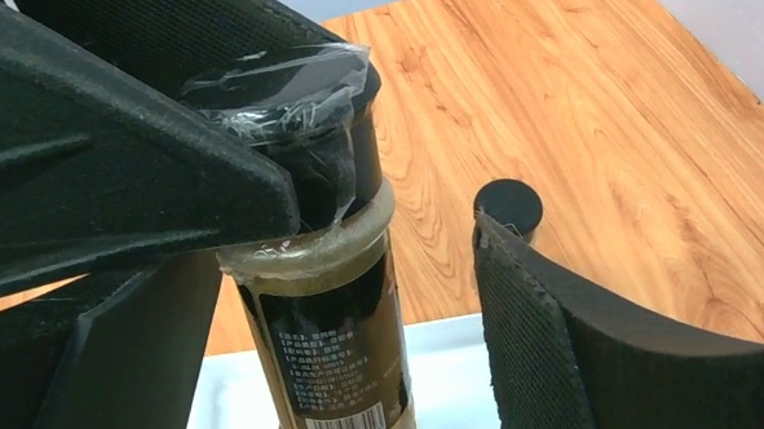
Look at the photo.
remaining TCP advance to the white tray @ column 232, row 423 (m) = 0.02
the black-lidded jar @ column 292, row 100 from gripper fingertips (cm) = 6
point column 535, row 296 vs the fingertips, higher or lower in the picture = lower
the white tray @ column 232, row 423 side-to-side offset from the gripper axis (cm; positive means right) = -8
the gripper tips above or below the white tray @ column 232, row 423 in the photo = above
